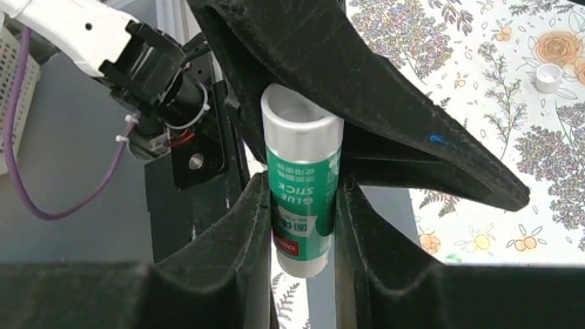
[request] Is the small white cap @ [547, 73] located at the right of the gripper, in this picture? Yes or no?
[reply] Yes.
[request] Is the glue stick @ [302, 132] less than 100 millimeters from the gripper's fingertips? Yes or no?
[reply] Yes.
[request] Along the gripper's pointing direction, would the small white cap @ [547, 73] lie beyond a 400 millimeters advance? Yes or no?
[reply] No.
